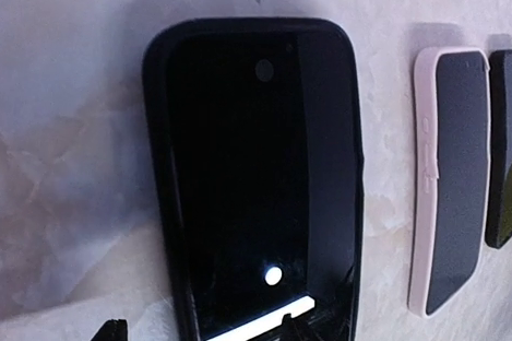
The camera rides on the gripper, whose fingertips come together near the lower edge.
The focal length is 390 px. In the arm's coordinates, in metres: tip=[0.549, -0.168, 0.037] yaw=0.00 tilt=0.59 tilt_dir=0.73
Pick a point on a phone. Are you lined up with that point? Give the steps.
Phone: at (452, 83)
Spot straight below the gripper: (174, 305)
Offset right in the image ≈ 0.145 m
Offset up in the image ≈ 0.073 m
Image right, in the arm's axes = (cos(yaw), sin(yaw)) = (cos(0.00), sin(0.00)) = (1.000, 0.000)
Image up, in the arm's axes = (-sin(yaw), cos(yaw)) = (0.000, 1.000)
Move = offset right × image right + offset up × image up = 0.145 × (1.000, 0.000) + 0.073 × (0.000, 1.000) = (0.145, 0.073) m
Goal = tip + move = (0.549, -0.168) + (0.145, 0.073) = (0.694, -0.095) m
Distance to move = √(0.145² + 0.073²) = 0.162 m
Lined up (within 0.02 m)? 0.162 ≥ 0.02, so no
